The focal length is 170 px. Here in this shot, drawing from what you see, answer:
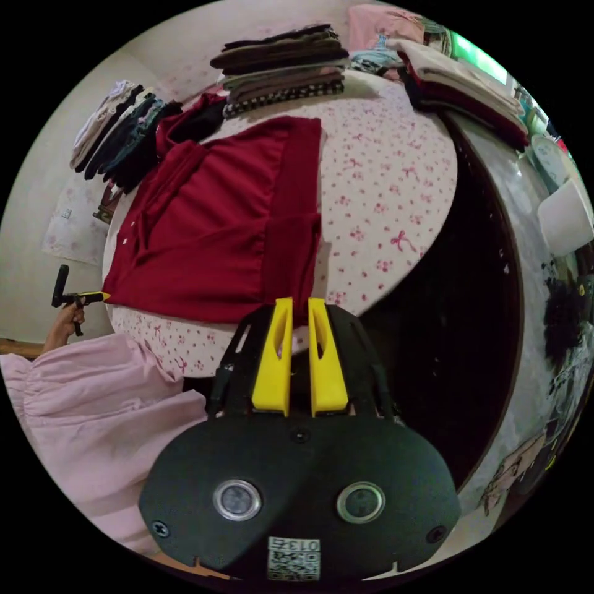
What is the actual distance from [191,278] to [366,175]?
35.6cm

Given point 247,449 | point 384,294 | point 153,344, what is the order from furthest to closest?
point 153,344
point 384,294
point 247,449

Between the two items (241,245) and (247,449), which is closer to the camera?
(247,449)

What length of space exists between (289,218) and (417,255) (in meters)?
0.187

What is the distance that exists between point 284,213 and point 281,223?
0.021 meters

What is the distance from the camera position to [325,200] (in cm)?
24.4

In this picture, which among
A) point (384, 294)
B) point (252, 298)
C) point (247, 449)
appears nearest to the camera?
point (247, 449)

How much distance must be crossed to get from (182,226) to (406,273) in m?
0.430

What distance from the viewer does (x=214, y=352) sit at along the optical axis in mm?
266

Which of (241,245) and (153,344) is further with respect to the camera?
(153,344)

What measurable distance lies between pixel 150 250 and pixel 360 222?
18.70 inches

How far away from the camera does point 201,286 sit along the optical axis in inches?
10.66

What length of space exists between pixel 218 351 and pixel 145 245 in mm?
377

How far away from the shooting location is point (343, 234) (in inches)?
9.11

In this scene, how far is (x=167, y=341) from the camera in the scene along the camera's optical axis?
11.76 inches

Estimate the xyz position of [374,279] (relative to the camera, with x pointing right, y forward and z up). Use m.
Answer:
(0.100, 0.214, 0.030)

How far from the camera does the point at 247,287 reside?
0.247m

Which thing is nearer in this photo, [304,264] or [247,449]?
[247,449]

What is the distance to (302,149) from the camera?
249 millimetres

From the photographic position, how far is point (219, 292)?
0.255 meters

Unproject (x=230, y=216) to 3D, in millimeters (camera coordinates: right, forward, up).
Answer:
(-118, 268, 149)

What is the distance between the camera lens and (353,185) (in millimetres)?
236

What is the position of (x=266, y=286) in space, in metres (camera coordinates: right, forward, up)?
(-0.044, 0.244, 0.023)
